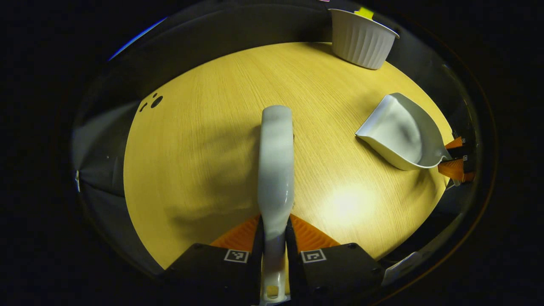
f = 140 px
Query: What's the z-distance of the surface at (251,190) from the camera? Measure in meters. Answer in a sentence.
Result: The distance from the camera to the surface at (251,190) is 0.175 m.
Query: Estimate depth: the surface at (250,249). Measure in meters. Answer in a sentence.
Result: In camera coordinates, the surface at (250,249) has a depth of 0.066 m.
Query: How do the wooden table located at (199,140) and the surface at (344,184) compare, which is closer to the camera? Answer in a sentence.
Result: Of the wooden table located at (199,140) and the surface at (344,184), the camera is closer to the surface at (344,184).
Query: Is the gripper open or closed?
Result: It is closed around a pale object.
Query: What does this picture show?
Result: A wide-angle wrist-camera view shows a gripper holding a pale handle-like object over a light wooden table, with a pale dustpan-like scoop and a ribbed light-coloured container nearby.
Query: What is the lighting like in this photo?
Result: Dim surroundings, with a bright glare on the tabletop.
